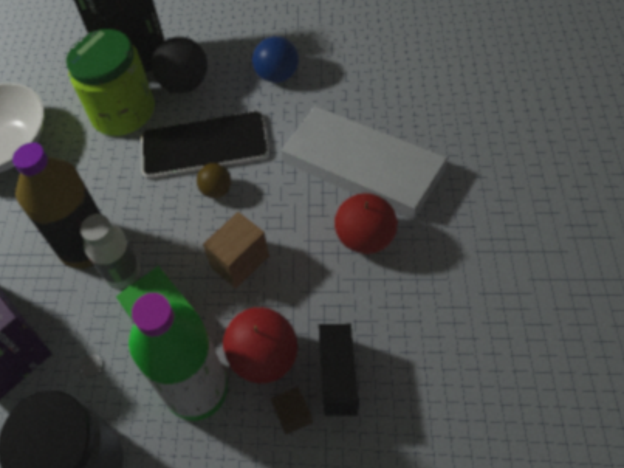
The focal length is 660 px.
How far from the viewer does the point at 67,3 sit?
93.8cm

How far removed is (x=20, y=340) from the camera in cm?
59.7

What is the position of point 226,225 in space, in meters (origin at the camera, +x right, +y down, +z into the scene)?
(-0.086, -0.008, 0.664)

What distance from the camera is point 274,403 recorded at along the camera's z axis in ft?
1.957

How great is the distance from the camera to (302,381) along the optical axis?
2.079 feet

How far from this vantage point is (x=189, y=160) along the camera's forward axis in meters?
0.762

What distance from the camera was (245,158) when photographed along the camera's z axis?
76.0 cm

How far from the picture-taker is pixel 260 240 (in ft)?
2.179

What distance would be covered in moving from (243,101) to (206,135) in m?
0.072

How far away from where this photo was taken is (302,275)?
690mm

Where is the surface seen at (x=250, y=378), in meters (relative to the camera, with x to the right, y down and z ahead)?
(-0.057, 0.130, 0.601)

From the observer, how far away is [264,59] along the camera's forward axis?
0.786 metres

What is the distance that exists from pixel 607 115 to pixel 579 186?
4.03 inches

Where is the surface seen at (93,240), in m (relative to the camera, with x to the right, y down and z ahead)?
(-0.210, 0.008, 0.612)

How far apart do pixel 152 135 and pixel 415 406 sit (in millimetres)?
425

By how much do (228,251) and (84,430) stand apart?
0.217 m
